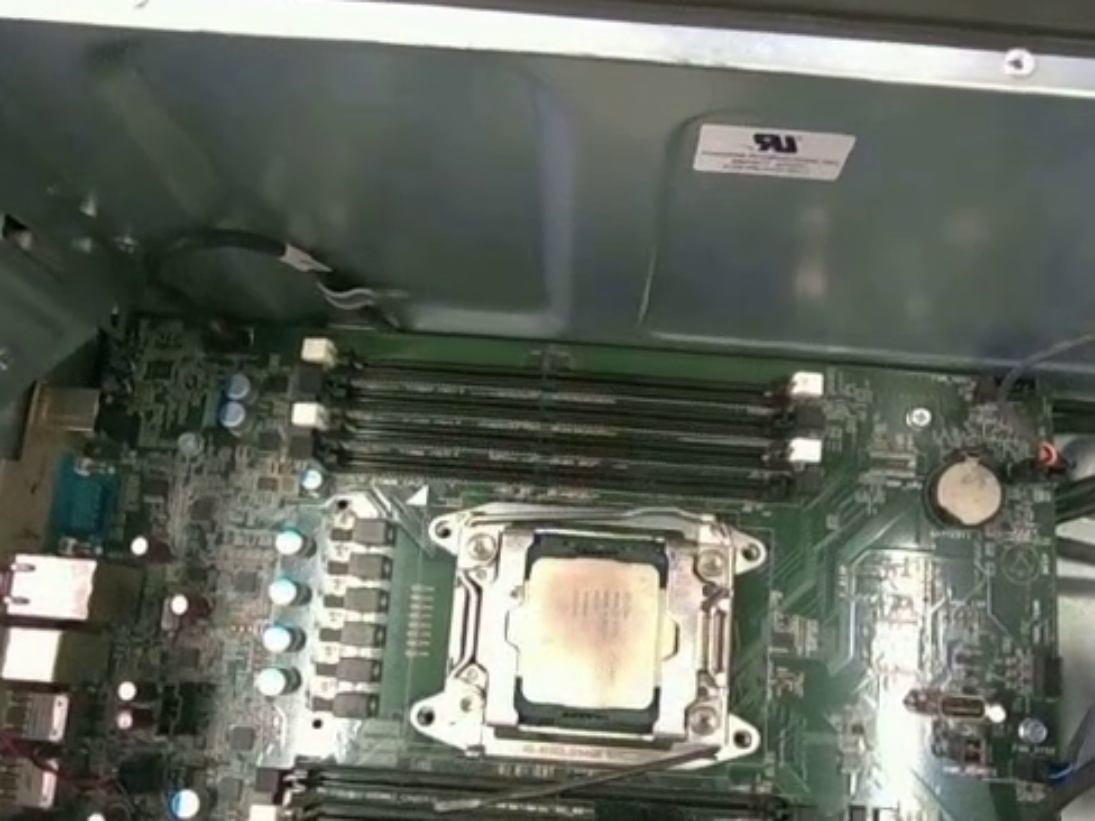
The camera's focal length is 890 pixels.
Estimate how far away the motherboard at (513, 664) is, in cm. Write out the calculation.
True span ≈ 29.7 cm
Edges: (69, 678), (1056, 649)
Apparent span = √((1056 - 69)² + (678 - 649)²) = 987 px
Distance = focal length · true span / apparent span = 890 · 29.7 / 987 = 26.8 cm
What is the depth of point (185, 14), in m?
0.139
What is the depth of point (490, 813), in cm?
26.1
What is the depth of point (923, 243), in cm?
21.1
